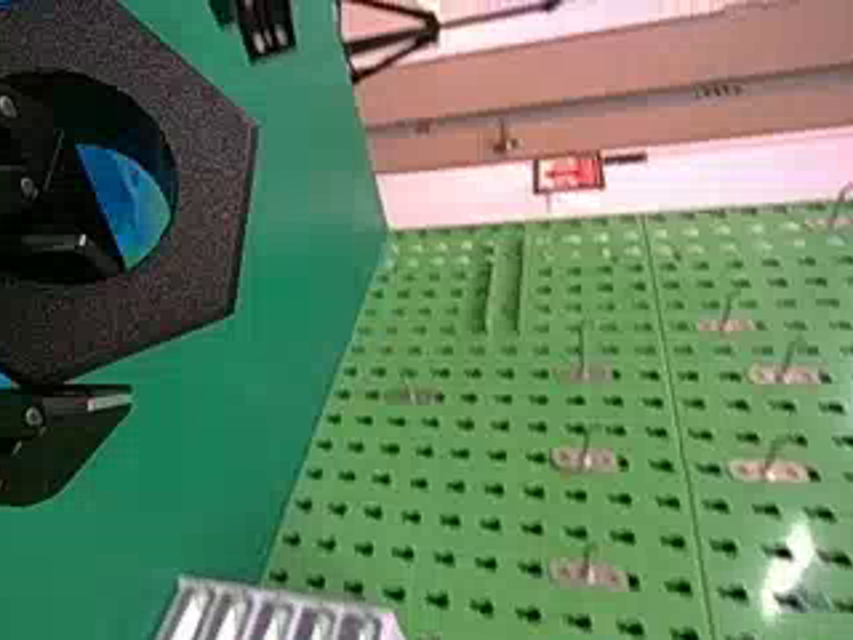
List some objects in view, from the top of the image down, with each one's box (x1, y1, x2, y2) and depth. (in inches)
- red sign: [533, 152, 605, 195]; 57.7 in
- metal pegboard hook: [698, 288, 754, 333]; 33.1 in
- metal pegboard hook: [560, 320, 613, 381]; 33.1 in
- metal pegboard hook: [387, 368, 442, 405]; 35.0 in
- metal pegboard hook: [552, 427, 621, 472]; 28.9 in
- metal pegboard hook: [728, 435, 810, 483]; 26.3 in
- metal pegboard hook: [549, 541, 632, 592]; 24.8 in

